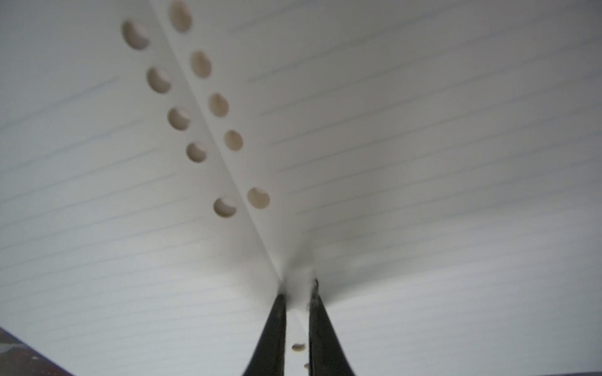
How far away does pixel <89, 220> sit from the point where this was shot? Use millimeters. Tell me briefly.

Measured from the camera, pixel <89, 220> is 76 millimetres away.

I need to know if pixel <144, 177> is closer than 100 millimetres to the camera.

yes

how far behind pixel <247, 159>, depth-wise, is pixel <388, 275>? Use millimeters. Use a full sentence.

The offset in depth of pixel <388, 275> relative to pixel <247, 159> is 21 millimetres.

Give the depth of pixel <402, 349> relative to the camera. Use millimeters. Tell me briefly.

The distance from the camera to pixel <402, 349> is 111 millimetres.

